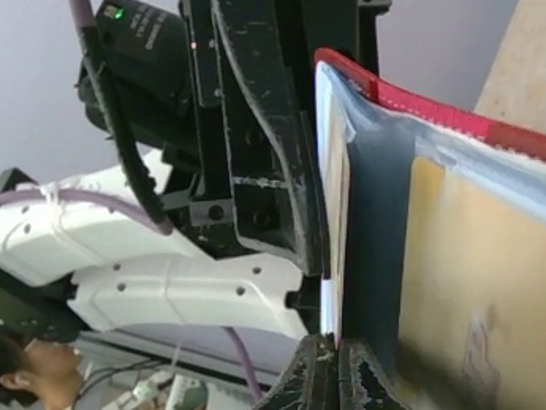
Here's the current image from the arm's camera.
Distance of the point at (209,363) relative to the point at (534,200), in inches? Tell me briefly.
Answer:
Somewhere around 31.0 in.
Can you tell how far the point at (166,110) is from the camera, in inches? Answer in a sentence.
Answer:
The point at (166,110) sits about 12.9 in away.
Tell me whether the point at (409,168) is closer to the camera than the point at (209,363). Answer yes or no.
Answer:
Yes
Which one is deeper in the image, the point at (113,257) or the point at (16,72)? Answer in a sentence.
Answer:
I'd go with the point at (16,72).
